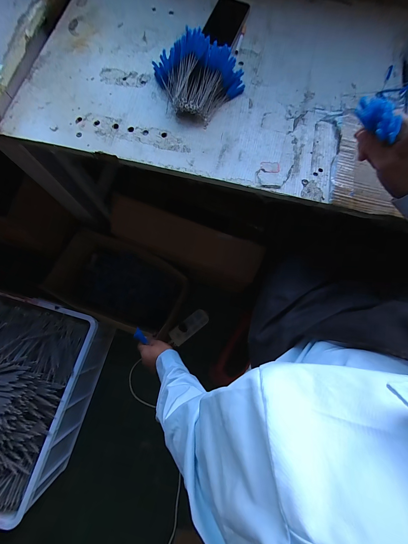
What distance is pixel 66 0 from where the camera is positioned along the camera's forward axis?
0.55m

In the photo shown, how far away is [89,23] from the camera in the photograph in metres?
0.52

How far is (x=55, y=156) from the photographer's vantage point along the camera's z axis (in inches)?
19.11

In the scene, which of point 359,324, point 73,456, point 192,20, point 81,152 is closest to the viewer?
point 359,324

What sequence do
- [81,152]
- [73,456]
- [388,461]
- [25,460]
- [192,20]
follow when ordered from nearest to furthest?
[388,461], [81,152], [192,20], [25,460], [73,456]

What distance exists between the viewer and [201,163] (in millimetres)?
424

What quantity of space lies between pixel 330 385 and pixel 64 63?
741 millimetres

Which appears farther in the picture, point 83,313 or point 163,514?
point 163,514

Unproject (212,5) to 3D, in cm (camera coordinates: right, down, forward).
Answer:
(2.1, -67.6, 56.6)

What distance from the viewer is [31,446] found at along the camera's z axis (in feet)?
2.20

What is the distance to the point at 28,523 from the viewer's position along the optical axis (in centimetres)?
79.4

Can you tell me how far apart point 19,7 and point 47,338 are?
0.84m

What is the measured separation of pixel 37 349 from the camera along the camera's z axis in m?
0.71

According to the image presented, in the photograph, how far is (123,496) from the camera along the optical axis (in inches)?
35.95

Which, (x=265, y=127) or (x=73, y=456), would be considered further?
(x=73, y=456)

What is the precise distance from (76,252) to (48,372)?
1.398 ft

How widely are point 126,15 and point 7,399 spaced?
1.05 meters

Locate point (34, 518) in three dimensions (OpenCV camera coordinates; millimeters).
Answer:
(-611, 890, 805)

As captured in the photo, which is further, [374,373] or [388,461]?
[374,373]

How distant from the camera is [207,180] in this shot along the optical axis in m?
0.43

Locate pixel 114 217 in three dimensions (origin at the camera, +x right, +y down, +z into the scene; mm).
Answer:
(-295, -181, 734)

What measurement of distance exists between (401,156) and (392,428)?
35.9 centimetres

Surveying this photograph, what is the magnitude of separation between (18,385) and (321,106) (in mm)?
1052
